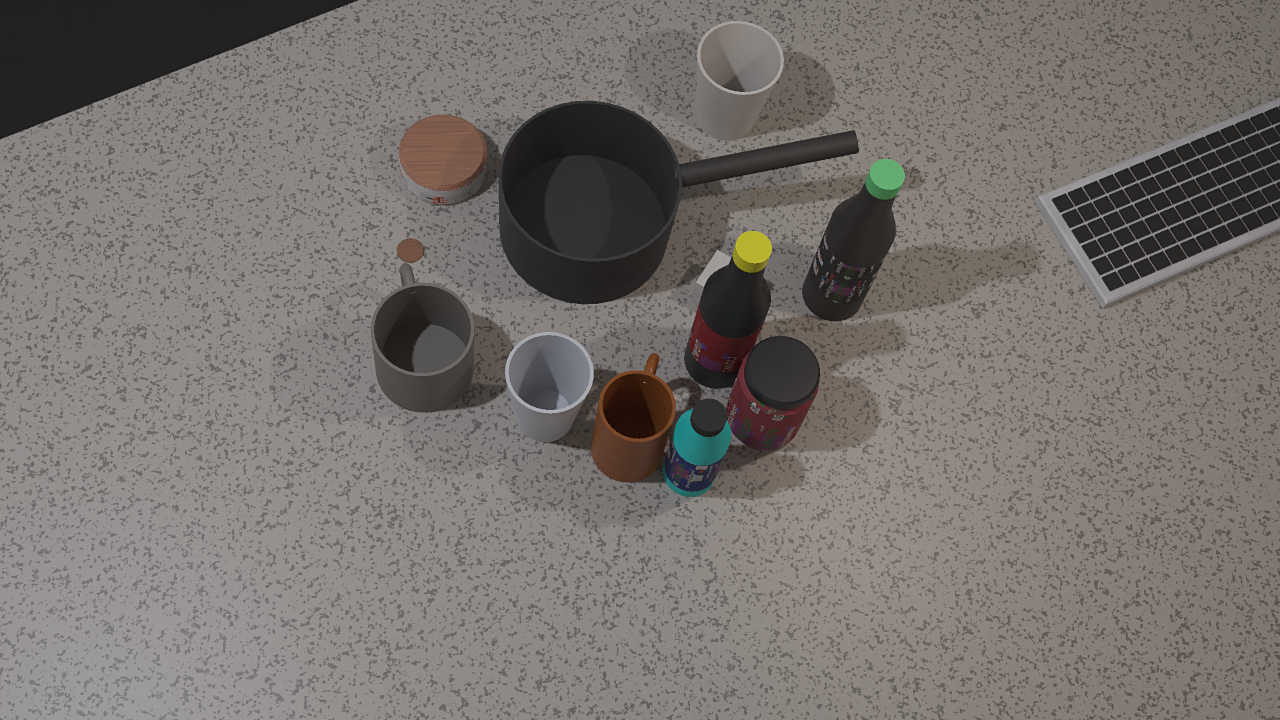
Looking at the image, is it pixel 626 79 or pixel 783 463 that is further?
pixel 626 79

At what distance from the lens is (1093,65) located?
174.4cm

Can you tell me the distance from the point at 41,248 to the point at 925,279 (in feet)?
2.769

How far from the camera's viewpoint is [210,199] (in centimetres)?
158.3

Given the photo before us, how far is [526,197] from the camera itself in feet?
5.288

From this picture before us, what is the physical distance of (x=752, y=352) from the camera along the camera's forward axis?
4.750ft

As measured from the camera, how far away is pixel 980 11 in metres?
1.758

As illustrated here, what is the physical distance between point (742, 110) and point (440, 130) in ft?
0.960

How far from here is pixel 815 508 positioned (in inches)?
59.65

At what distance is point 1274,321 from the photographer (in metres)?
1.640

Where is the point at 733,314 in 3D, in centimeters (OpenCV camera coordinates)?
(8.0, -3.9, 141.7)

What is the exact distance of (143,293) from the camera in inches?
60.53

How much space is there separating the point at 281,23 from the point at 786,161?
4.760 feet

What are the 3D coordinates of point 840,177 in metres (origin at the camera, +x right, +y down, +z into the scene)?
(0.201, -0.183, 1.659)

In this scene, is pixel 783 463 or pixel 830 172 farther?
pixel 830 172

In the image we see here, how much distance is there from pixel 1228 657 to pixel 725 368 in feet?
1.721
